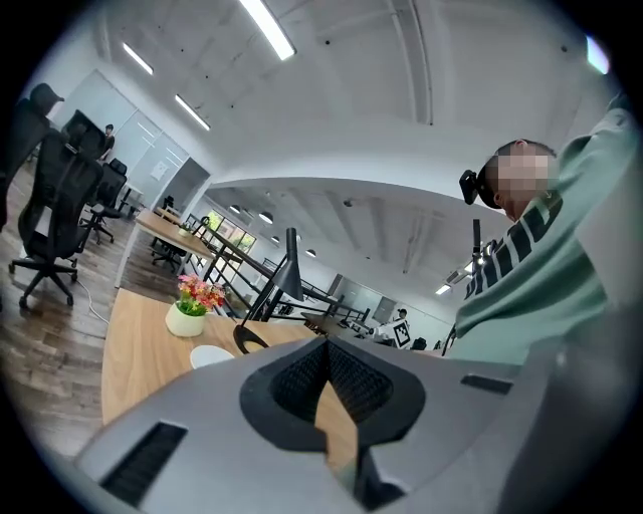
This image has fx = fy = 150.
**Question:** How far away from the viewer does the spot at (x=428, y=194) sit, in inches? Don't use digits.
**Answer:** Forty inches.

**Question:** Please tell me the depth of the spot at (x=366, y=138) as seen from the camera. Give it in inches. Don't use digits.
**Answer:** Sixty-four inches.

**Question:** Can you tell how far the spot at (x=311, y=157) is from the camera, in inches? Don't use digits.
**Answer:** Seventy-five inches.

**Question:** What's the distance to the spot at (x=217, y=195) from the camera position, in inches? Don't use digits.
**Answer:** Two hundred twenty-three inches.

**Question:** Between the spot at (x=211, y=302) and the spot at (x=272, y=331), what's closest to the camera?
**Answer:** The spot at (x=211, y=302).

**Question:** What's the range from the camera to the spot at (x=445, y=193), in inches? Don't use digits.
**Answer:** Thirty-seven inches.

